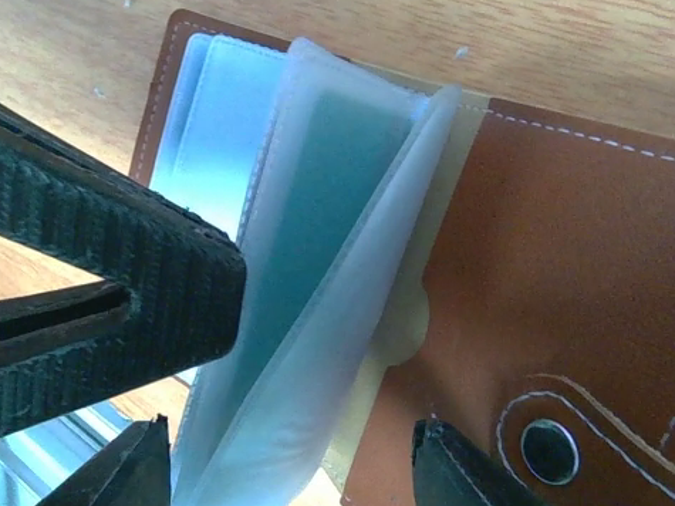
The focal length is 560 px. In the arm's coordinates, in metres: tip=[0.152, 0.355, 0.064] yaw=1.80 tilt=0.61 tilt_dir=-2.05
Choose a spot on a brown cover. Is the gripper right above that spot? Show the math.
Brown cover: at (586, 270)
Spot straight below the gripper: (389, 373)
Gap right in the image ~ 0.043 m
Gap up in the image ~ 0.029 m
Image right, in the arm's axes = (cos(yaw), sin(yaw)) = (cos(1.80), sin(1.80)) = (-0.227, 0.974)
Image up, in the arm's axes = (-sin(yaw), cos(yaw)) = (-0.974, -0.227)
Move = gap right * image right + gap up * image up = 0.043 * (-0.227, 0.974) + 0.029 * (-0.974, -0.227) = (-0.038, 0.035) m
Target = tip + move = (0.152, 0.355) + (-0.038, 0.035) = (0.114, 0.390) m
Distance to move = sqrt((-0.038)**2 + 0.035**2) = 0.052 m
Lined up (within 0.02 m)? 0.052 >= 0.02, so no
